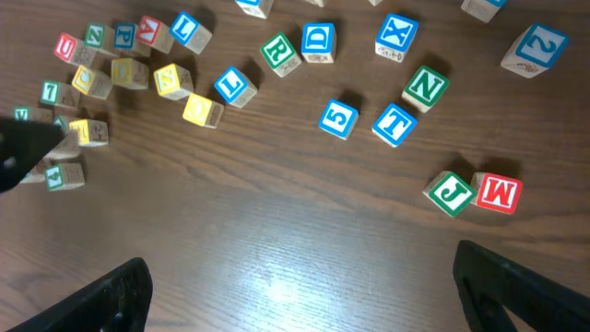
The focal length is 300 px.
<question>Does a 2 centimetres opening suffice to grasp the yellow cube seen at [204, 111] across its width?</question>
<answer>no</answer>
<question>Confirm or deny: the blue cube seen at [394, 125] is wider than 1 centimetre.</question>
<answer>yes</answer>
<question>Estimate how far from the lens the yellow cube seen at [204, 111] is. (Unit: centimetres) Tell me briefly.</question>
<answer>Around 33.2 centimetres.</answer>
